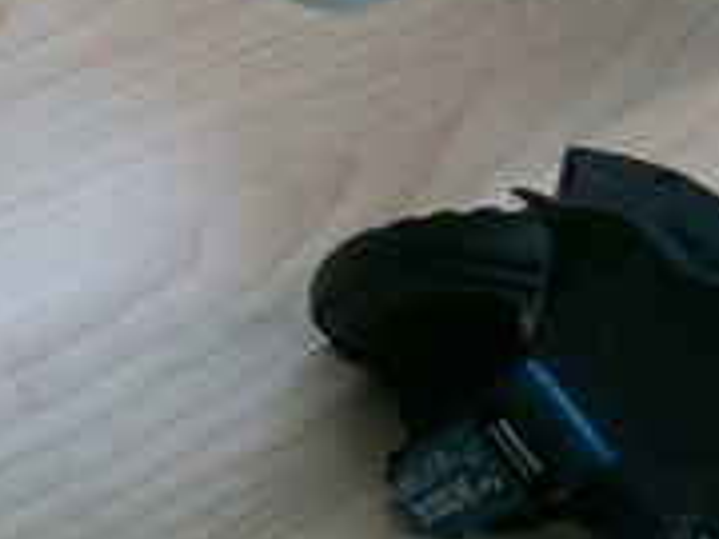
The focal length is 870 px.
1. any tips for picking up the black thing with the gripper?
close gently around a thick, solid part of it, and avoid tugging on the loose tag or flap.
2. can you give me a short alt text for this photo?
blurry close-up of a black item with a blue label on wood
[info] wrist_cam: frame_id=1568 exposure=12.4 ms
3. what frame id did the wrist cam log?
the logged frame id is 1568.
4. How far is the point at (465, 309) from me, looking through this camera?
About 17.3 centimeters.
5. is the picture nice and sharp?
no, it's pretty soft and blurry, so the fine details are hard to make out.
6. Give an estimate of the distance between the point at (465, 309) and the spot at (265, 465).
About 6.9 centimeters.
